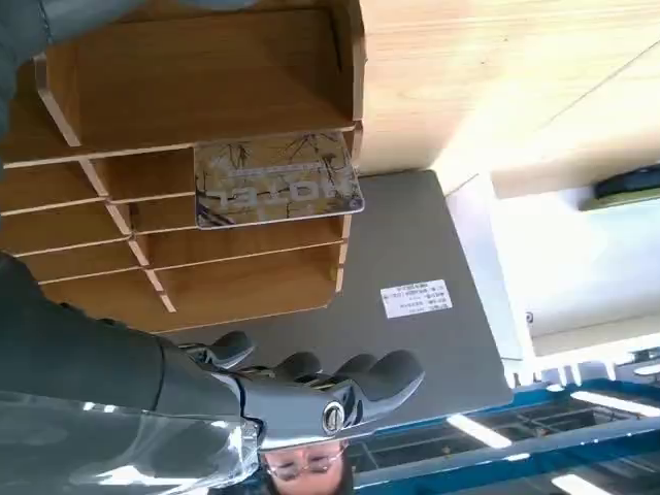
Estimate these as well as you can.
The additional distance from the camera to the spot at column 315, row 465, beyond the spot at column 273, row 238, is 642 millimeters.
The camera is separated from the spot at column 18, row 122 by 141 millimeters.
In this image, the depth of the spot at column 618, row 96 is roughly 390 millimeters.
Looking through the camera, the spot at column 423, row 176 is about 477 millimeters away.
